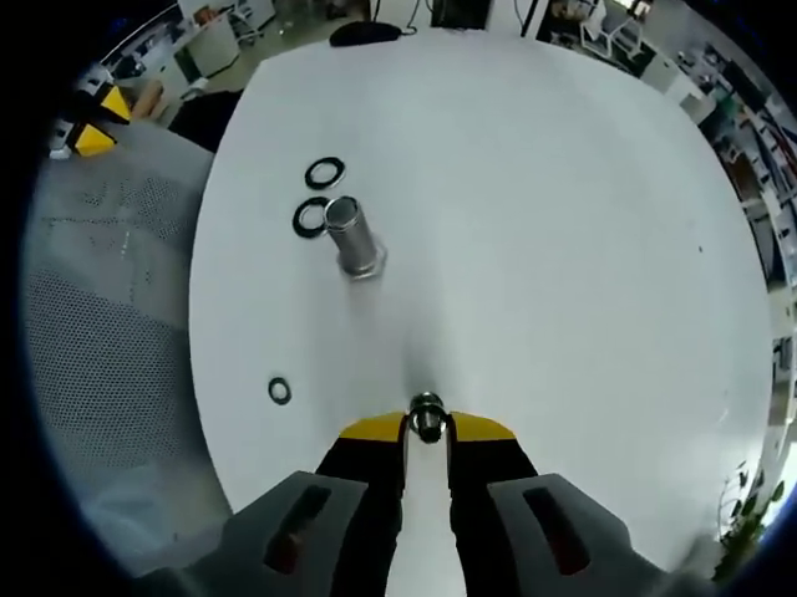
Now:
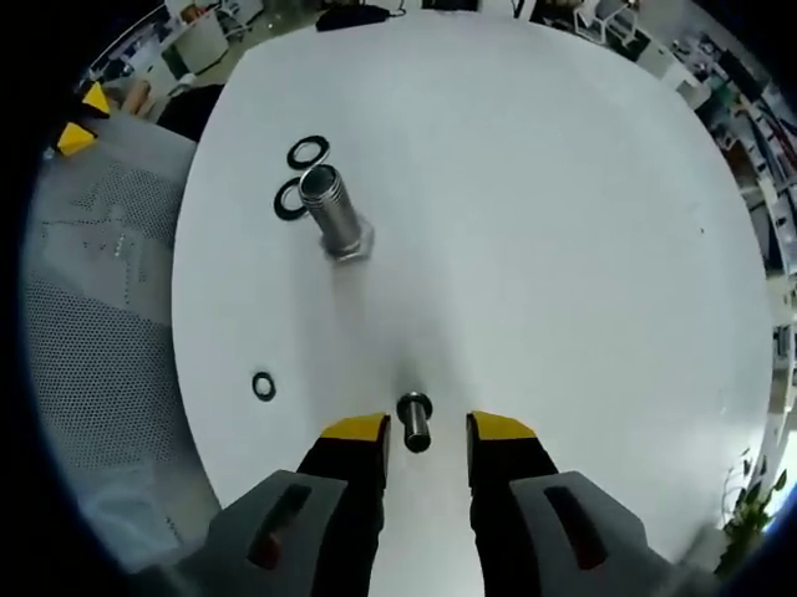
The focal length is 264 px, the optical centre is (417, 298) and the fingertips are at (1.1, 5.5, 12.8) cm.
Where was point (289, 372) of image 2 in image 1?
[303, 377]
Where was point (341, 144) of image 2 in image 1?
[357, 165]
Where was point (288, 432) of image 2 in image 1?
[301, 434]
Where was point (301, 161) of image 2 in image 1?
[319, 181]
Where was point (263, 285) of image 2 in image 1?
[281, 296]
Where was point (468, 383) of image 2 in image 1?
[470, 388]
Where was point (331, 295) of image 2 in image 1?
[346, 309]
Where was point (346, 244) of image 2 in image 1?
[362, 264]
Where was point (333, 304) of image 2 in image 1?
[347, 317]
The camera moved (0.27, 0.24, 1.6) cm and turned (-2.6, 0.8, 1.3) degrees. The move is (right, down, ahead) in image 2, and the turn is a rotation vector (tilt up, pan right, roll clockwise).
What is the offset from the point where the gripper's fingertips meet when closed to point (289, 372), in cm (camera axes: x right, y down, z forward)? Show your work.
In image 1: (303, 377)
Lens distortion: too large to triangulate
Estimated depth ≈ 14.3 cm
Right of the camera ≈ -7.8 cm
Down from the camera ≈ 4.5 cm
From the fingertips = (right, down, depth) - fingertips = (-7.8, 4.5, 14.3) - (1.1, 5.5, 12.8) = (-8.9, -1.0, 1.5) cm
Between the fingers? no
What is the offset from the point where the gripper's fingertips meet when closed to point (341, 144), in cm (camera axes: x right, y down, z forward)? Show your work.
In image 1: (357, 165)
Lens distortion: too large to triangulate
Estimated depth ≈ 17.1 cm
Right of the camera ≈ -5.8 cm
Down from the camera ≈ -11.8 cm
From the fingertips = (right, down, depth) - fingertips = (-5.8, -11.8, 17.1) - (1.1, 5.5, 12.8) = (-6.9, -17.3, 4.3) cm
Between the fingers? no
